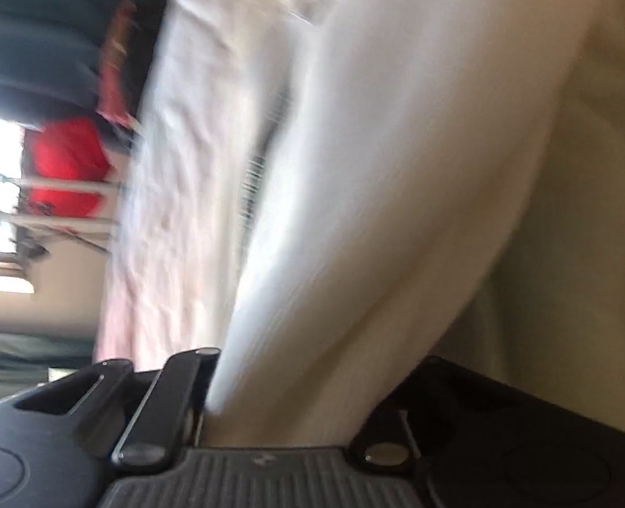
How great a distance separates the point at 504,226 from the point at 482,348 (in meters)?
0.06

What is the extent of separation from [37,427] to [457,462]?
0.218 feet

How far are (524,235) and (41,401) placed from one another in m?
0.12

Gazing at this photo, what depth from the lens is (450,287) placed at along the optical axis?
77 mm

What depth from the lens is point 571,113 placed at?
0.10m

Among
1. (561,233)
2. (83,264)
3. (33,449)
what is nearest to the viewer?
(33,449)

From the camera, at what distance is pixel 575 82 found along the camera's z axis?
3.67 inches

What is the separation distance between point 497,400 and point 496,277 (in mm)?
54

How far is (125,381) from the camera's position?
7.9cm

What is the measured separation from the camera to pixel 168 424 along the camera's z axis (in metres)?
0.06

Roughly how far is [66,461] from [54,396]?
25 millimetres

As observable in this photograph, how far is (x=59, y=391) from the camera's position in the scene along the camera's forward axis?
0.07 meters

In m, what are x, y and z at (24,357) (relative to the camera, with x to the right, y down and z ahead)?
(-1.371, 0.523, 1.627)

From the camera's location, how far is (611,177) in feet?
0.28

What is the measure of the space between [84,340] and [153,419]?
6.884 feet

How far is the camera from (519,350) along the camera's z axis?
0.353 ft

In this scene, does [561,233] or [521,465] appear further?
[561,233]

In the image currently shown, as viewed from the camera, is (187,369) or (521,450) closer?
(521,450)

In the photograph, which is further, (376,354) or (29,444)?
(376,354)

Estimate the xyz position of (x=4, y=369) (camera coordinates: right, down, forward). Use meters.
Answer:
(-1.475, 0.589, 1.577)

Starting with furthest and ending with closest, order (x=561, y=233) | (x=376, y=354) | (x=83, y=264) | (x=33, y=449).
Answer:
(x=83, y=264) > (x=561, y=233) > (x=376, y=354) > (x=33, y=449)

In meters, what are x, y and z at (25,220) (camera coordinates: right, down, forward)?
(-0.819, -0.092, 0.996)

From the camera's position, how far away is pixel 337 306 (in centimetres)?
7.6
